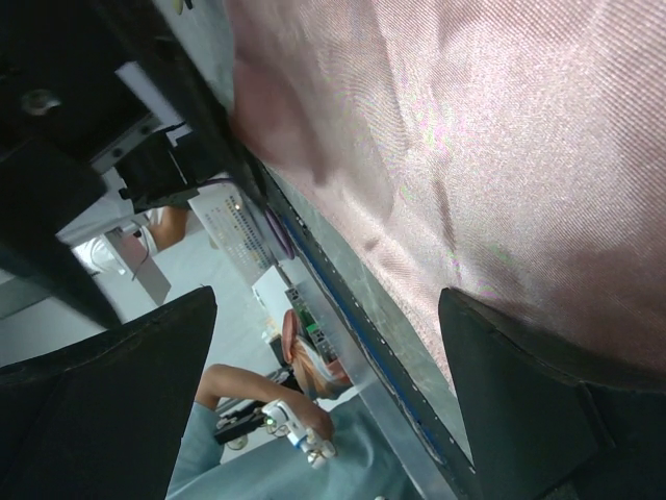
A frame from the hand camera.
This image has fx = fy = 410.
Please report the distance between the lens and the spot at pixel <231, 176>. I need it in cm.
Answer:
Somewhere near 19.5 cm.
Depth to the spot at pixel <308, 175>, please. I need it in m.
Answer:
It's roughly 0.217 m from the lens.
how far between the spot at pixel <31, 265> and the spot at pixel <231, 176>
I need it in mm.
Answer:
Roughly 94 mm.
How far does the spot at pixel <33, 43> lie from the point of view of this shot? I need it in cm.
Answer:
Close to 16.3 cm.
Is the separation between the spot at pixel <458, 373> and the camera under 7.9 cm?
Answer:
No
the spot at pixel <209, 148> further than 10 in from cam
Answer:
No
